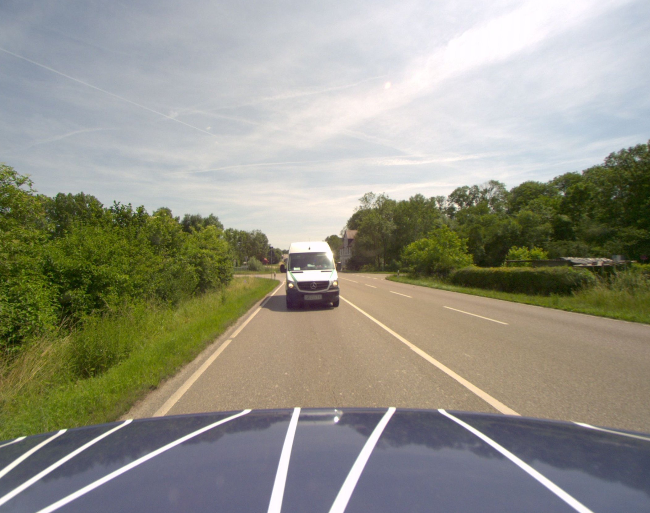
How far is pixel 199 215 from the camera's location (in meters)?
68.3

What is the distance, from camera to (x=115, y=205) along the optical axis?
31.3ft

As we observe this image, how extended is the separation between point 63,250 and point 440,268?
2550 cm

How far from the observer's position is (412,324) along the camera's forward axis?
7.93m

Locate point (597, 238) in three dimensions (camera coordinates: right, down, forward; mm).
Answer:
(37738, -2392, 43518)

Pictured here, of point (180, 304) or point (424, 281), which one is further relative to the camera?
point (424, 281)

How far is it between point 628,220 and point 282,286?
54.9 m

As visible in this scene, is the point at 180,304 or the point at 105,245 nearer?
the point at 105,245

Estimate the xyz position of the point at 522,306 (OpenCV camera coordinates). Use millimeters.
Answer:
(7712, 2026, 11893)

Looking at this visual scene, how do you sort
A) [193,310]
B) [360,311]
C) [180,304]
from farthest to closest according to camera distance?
[180,304]
[193,310]
[360,311]

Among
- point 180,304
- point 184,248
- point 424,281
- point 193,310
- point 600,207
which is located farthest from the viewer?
point 600,207

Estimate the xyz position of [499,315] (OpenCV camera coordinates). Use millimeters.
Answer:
(5513, 1899, 9514)

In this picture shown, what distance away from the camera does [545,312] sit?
10463 mm

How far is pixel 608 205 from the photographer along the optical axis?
155ft

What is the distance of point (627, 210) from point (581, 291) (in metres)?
53.8

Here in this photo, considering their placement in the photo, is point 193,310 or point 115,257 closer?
point 115,257

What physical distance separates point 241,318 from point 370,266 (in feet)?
167

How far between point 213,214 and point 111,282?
6479 cm

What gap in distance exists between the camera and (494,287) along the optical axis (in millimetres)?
18938

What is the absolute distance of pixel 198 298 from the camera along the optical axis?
14.4 metres

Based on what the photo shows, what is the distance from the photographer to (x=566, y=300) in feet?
41.0

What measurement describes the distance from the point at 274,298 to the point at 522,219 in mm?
53801

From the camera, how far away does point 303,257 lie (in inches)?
458
